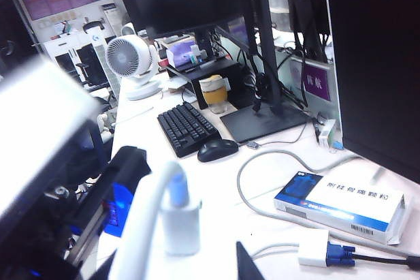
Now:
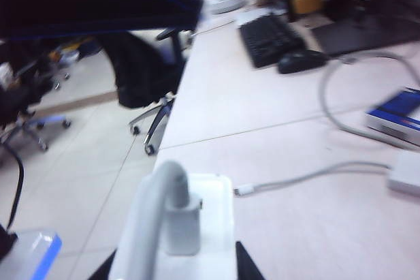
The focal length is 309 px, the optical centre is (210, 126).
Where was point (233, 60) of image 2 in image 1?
[157, 151]
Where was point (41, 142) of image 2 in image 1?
out of view
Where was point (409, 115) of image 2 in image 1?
[306, 197]
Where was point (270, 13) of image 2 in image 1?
[183, 101]
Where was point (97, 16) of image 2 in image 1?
moved
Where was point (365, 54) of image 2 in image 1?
[266, 139]
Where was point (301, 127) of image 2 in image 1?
[227, 216]
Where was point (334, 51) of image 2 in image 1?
[242, 138]
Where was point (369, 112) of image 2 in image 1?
[275, 196]
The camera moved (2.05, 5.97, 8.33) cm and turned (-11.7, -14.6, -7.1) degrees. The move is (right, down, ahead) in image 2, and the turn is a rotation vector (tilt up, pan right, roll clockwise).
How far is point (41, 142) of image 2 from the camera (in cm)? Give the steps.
Match in image 1: out of view, so can't triangulate
Estimated depth ≈ 259.8 cm
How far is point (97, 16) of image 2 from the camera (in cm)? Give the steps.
Match in image 1: it moved, so can't triangulate
Estimated depth ≈ 12.6 cm
